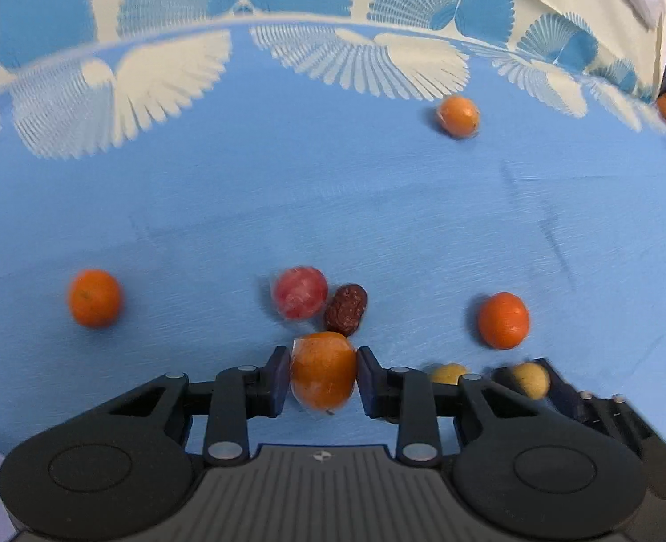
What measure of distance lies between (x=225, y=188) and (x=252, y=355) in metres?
0.119

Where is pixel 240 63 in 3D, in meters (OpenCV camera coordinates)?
(-0.093, -0.212, 0.281)

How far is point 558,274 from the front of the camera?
0.771ft

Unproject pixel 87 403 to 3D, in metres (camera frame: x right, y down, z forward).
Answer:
(-0.150, 0.081, 0.149)

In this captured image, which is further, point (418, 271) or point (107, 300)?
point (418, 271)

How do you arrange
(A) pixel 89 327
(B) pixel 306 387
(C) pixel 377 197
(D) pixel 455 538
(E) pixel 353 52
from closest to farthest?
1. (D) pixel 455 538
2. (B) pixel 306 387
3. (A) pixel 89 327
4. (C) pixel 377 197
5. (E) pixel 353 52

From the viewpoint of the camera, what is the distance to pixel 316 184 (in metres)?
0.234

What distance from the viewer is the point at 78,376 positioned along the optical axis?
0.154 meters

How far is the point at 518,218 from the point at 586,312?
0.104 m

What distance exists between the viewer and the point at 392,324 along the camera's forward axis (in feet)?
0.651

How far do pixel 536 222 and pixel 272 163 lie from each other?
23.1 cm

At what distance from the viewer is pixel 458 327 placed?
0.669 ft

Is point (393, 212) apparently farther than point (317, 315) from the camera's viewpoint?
Yes

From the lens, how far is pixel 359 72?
0.302 metres

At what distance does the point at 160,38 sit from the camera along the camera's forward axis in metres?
0.265

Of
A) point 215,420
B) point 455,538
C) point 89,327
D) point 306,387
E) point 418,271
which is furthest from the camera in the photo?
point 418,271

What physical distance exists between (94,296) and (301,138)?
19.2 centimetres

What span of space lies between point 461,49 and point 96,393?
0.559 m

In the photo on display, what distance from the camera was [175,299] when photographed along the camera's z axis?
7.32 inches

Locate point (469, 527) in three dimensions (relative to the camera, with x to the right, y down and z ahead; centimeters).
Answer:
(2.2, 4.1, 3.8)

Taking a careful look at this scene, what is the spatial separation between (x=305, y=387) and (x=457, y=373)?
0.303 feet

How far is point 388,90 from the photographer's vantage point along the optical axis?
11.62 inches

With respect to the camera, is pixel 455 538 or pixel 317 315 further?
pixel 317 315
